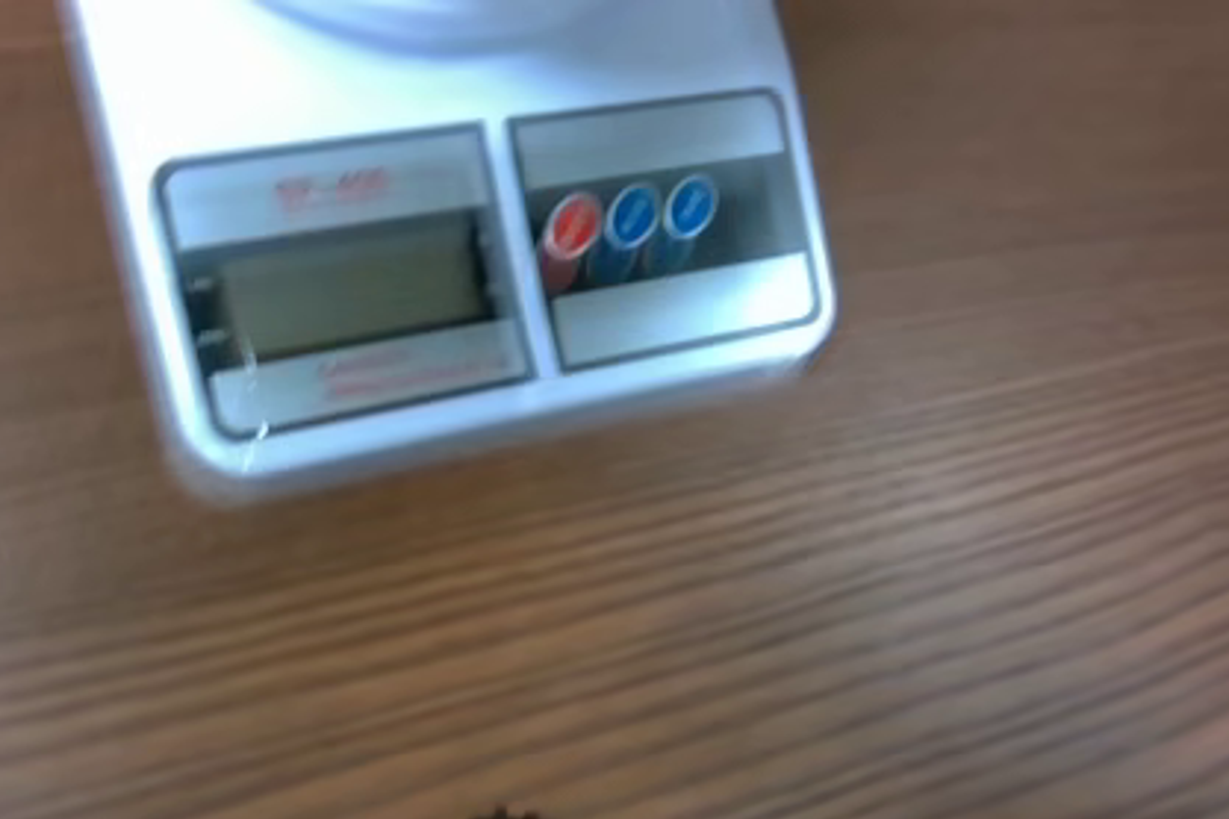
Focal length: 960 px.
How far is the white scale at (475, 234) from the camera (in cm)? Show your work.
Real size ≈ 15.3 cm
Edge pixels: (124, 258), (799, 107)
Size in the image = √((799 − 124)² + (258 − 107)²) = 692 px
Depth = focal length × real size / size in the image = 960 × 15.3 / 692 = 21.2 cm
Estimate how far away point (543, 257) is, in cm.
20.5
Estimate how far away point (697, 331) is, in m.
0.215
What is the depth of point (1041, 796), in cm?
24.6
